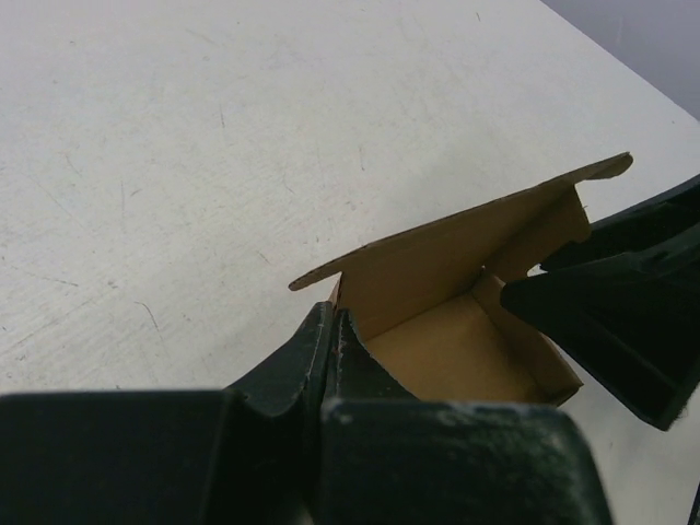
Query: Taking point (234, 333) as the closer one, how much farther is point (82, 78)?
1: 3.4 cm
2: 4.9 cm
3: 1.7 cm
4: 2.4 cm
Result: 2: 4.9 cm
Query: What depth would a depth sensor at the camera report for point (513, 49)?
1: 43.9 cm
2: 80.5 cm
Result: 1: 43.9 cm
Query: Which object has the greater depth, point (317, 284) or point (690, 173)?
1: point (317, 284)
2: point (690, 173)
Result: 2: point (690, 173)
Query: depth from camera for point (106, 335)
1: 5.8 cm
2: 20.7 cm
3: 3.0 cm
4: 10.9 cm
Result: 2: 20.7 cm
Query: depth from camera for point (68, 143)
1: 11.6 cm
2: 24.9 cm
3: 36.5 cm
4: 17.0 cm
Result: 2: 24.9 cm
